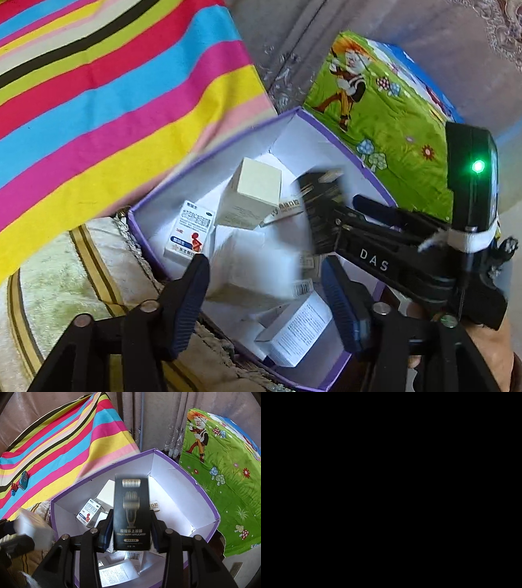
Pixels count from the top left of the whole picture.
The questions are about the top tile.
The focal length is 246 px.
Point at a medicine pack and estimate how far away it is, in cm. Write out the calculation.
Position in the image: (191, 225)
Endpoints: (173, 226), (206, 241)
Size in the image = √((206 − 173)² + (241 − 226)²) = 36 px
Physical size ≈ 4.2 cm
Distance from the camera = focal length × physical size ÷ size in the image = 246 × 4.2 ÷ 36 = 28.7 cm
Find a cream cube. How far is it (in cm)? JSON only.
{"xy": [256, 186], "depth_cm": 26.8}
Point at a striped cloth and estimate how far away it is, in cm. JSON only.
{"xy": [89, 77], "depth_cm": 22.7}
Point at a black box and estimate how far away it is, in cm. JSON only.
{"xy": [322, 206], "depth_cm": 20.4}
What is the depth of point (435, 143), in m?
0.468
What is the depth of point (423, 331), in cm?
6.2
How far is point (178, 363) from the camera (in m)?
0.097
